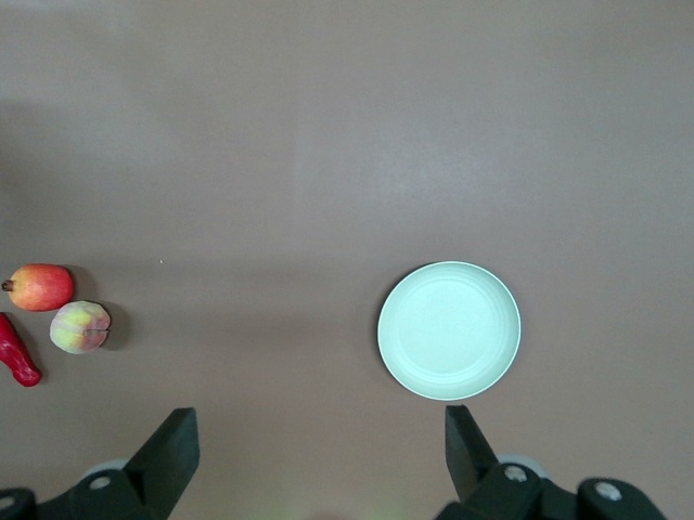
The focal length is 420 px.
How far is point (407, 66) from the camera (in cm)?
62.4
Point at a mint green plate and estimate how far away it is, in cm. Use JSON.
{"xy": [449, 322], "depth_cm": 66.8}
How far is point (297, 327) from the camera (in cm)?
67.9
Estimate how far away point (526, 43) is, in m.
0.617
